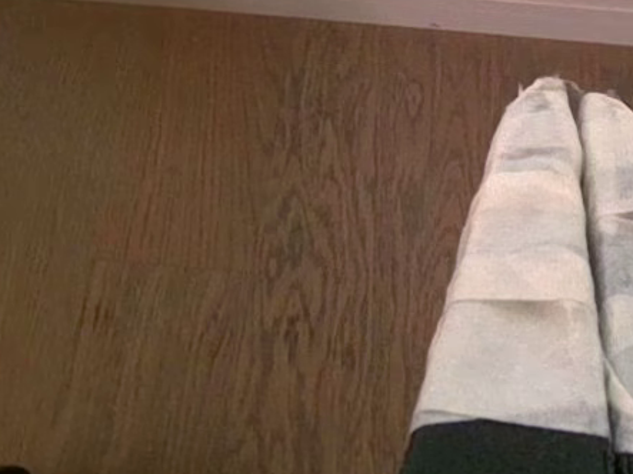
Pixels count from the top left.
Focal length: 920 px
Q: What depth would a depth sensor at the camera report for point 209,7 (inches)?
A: Point 209,7 sits about 32.6 inches away.
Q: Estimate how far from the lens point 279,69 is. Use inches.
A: Its depth is about 32.0 inches.
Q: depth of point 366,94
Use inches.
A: Roughly 31.3 inches.
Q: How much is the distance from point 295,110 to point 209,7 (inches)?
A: Approximately 4.9 inches.
